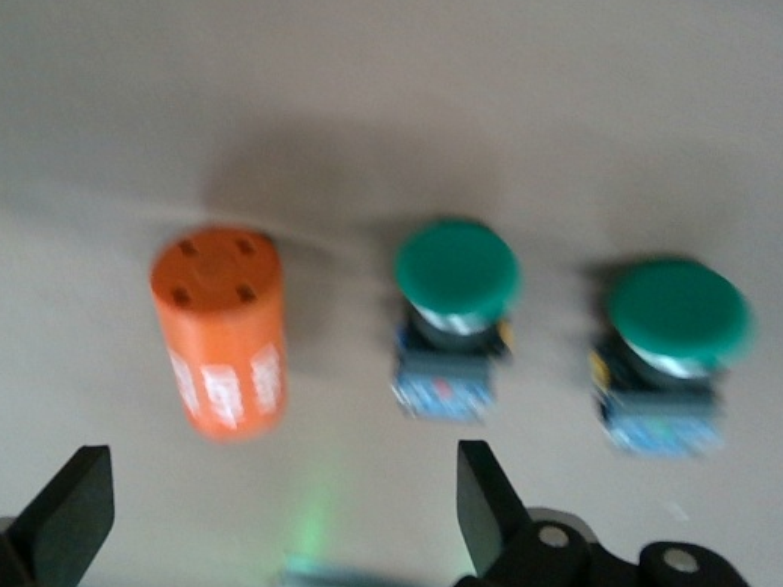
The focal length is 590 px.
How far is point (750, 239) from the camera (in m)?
0.181
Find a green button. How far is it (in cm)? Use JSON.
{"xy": [673, 310], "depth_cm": 18.1}
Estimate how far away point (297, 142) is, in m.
0.182
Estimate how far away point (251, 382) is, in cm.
21.2
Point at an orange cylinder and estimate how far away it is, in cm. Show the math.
Position in the image: (218, 279)
Endpoints: (168, 346), (283, 319)
Span in the image = √((283 - 168)² + (346 - 319)²) = 118 px
Actual span ≈ 4.1 cm
Distance from the camera = focal length · actual span / span in the image = 590 · 4.1 / 118 = 20.5 cm
